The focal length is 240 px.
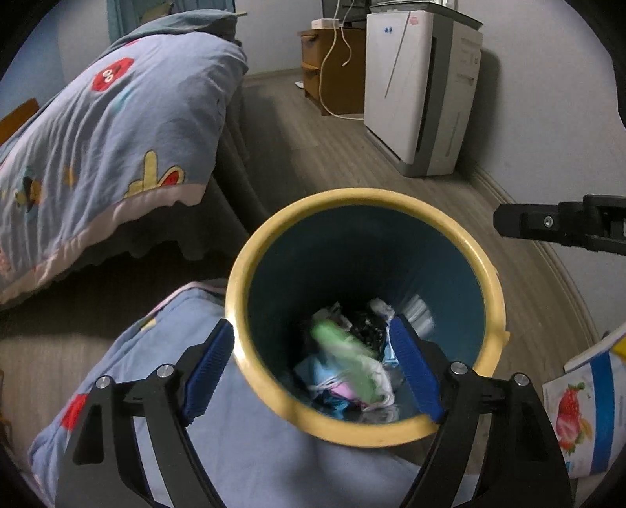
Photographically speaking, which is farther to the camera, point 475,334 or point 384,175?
point 384,175

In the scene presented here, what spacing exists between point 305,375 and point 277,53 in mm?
2921

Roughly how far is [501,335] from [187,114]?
13.76 inches

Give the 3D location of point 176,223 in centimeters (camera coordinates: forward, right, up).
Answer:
(34.9, -22.2, 5.1)

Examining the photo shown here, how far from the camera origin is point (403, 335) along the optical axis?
0.313 ft

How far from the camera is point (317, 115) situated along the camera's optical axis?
44.77 inches

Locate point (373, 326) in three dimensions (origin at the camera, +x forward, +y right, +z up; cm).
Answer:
(35.5, 9.4, -11.3)

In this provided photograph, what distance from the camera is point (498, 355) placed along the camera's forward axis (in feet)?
0.47

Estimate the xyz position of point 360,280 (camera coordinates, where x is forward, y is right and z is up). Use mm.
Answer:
(364, 73, -41)

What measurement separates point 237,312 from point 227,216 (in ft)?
0.78

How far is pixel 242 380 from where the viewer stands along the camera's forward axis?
173mm

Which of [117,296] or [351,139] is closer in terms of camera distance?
[117,296]

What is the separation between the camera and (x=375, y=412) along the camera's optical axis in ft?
0.85

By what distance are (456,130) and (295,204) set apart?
2.299 feet

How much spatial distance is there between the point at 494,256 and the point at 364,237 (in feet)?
1.59

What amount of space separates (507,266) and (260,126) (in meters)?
1.19

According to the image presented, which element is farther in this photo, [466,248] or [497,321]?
[466,248]

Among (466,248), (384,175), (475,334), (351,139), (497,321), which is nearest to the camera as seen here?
(497,321)

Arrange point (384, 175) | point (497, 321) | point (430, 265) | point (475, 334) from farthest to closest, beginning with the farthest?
point (384, 175), point (430, 265), point (475, 334), point (497, 321)

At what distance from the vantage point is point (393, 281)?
34.9 cm

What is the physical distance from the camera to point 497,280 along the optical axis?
18.6 centimetres

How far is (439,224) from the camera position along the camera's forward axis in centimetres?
24.5

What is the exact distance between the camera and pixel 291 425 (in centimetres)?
15.0
